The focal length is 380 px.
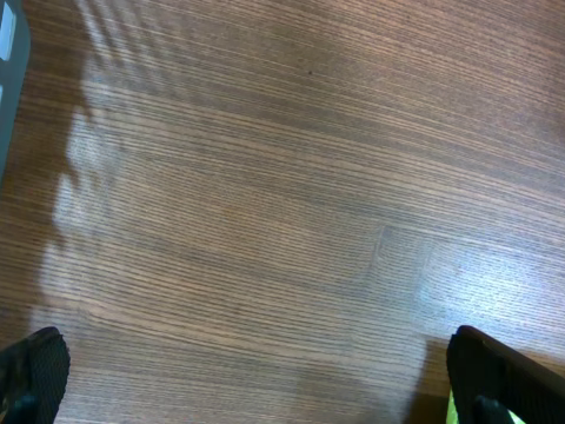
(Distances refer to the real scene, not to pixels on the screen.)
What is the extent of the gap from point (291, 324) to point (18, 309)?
0.157m

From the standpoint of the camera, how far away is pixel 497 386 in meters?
0.078

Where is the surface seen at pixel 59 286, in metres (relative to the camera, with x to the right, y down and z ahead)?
(-0.126, 0.042, 0.208)

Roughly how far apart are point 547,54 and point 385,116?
122mm

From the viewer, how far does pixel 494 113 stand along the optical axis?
0.256m

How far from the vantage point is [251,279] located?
23.0cm

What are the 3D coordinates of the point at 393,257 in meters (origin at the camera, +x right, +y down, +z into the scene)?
(0.071, 0.029, 0.249)

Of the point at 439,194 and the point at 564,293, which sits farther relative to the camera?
the point at 564,293

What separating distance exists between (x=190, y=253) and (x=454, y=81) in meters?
0.197

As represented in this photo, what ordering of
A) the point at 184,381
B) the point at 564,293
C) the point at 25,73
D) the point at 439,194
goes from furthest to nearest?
the point at 564,293 > the point at 439,194 > the point at 184,381 > the point at 25,73

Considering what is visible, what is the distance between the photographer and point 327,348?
0.800 feet

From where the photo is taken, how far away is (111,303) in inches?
8.43

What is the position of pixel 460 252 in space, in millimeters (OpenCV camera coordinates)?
(117, 27, 258)

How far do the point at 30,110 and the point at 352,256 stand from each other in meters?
0.203

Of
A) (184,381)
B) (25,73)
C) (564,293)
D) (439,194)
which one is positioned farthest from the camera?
(564,293)

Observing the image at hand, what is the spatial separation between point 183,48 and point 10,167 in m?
0.115

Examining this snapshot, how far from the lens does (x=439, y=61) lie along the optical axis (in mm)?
245

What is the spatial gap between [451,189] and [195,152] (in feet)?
0.538

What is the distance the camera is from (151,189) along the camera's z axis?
21.4 cm

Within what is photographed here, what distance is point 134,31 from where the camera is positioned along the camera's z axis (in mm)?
206

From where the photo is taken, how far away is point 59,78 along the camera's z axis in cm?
20.0

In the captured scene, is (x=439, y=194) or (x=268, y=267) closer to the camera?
(x=268, y=267)

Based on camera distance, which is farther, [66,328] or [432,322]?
[432,322]
